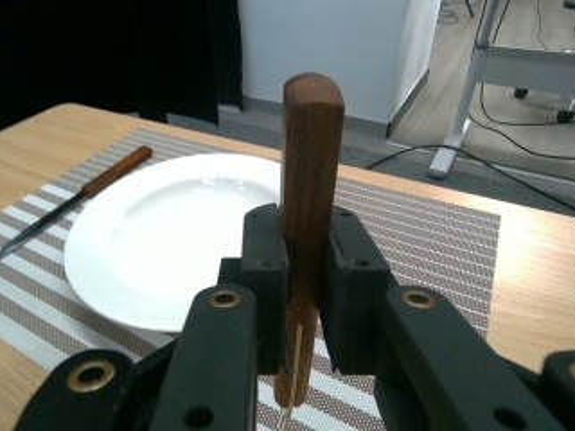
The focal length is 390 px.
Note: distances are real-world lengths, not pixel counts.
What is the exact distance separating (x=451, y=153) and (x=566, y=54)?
485 millimetres

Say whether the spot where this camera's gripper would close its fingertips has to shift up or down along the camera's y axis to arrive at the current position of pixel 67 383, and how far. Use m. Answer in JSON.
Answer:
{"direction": "down", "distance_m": 0.017}

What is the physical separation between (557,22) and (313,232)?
11.758ft

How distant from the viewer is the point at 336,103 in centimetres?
7.4

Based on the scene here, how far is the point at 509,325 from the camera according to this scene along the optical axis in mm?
280

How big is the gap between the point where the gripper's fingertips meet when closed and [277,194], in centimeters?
24.4

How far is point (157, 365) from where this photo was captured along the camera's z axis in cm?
6.5

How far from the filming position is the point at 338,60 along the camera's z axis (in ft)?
5.521

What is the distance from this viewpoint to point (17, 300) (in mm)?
294

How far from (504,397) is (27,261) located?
0.376 metres

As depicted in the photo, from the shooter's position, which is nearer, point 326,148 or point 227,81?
point 326,148

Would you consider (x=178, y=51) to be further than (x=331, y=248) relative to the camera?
Yes

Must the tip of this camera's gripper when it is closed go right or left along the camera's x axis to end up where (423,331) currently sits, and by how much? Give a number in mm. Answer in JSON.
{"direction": "right", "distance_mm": 20}

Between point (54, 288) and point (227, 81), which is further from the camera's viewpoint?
point (227, 81)

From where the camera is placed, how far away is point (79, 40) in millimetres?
1283

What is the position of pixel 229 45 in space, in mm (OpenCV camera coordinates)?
(-276, -801, 1822)

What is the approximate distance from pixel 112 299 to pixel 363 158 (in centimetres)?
149.5

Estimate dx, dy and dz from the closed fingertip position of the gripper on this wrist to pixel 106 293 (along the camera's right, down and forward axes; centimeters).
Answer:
(-12.5, 4.7, 14.7)

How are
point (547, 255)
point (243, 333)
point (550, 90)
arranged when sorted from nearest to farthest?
point (243, 333) → point (547, 255) → point (550, 90)

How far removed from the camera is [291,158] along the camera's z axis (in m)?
0.080

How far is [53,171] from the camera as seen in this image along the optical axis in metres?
0.446

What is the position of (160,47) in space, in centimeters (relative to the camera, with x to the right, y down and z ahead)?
(-46.7, -62.0, 140.8)

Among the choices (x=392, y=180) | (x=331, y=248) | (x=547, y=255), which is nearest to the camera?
(x=331, y=248)

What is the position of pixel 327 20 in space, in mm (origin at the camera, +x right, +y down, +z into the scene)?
(165, -802, 1611)

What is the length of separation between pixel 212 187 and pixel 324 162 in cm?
31.0

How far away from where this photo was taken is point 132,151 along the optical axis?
47.9 cm
